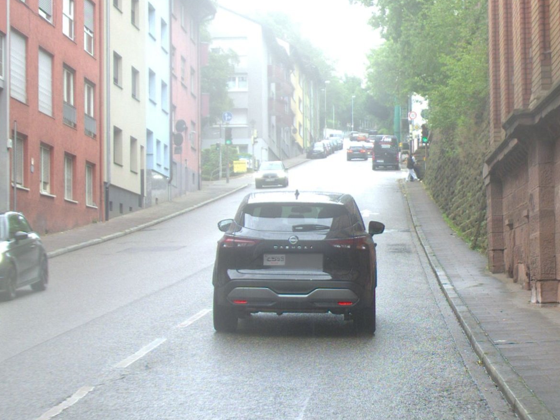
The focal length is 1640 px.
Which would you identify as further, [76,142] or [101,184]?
[101,184]

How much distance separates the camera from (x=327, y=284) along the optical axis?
1731 cm

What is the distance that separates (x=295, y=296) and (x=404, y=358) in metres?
1.54

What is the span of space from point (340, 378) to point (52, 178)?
3327 centimetres

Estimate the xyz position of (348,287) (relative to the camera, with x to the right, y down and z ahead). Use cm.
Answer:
(72, 81, 1733)

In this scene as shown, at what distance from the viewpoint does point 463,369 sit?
589 inches

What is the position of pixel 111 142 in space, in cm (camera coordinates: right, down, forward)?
(-577, -229, 5607)

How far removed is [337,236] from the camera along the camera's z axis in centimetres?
1740

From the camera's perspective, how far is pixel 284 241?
56.9 feet

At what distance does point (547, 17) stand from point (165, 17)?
48.9m

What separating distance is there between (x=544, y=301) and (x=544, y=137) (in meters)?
2.28

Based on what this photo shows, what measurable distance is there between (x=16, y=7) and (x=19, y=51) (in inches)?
50.5

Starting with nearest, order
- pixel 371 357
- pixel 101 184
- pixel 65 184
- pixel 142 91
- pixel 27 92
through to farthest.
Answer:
pixel 371 357
pixel 27 92
pixel 65 184
pixel 101 184
pixel 142 91

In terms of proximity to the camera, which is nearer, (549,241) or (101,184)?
(549,241)

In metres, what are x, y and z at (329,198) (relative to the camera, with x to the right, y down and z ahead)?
(0.54, -0.13, 17.85)

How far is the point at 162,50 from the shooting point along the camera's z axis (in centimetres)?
6696

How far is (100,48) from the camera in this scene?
54.2m

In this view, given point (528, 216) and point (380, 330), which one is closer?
point (380, 330)

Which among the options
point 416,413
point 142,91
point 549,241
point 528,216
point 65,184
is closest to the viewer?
point 416,413

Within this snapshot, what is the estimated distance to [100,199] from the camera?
53997mm

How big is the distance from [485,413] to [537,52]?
13721mm

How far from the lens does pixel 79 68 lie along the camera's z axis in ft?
169

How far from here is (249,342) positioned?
1738 centimetres
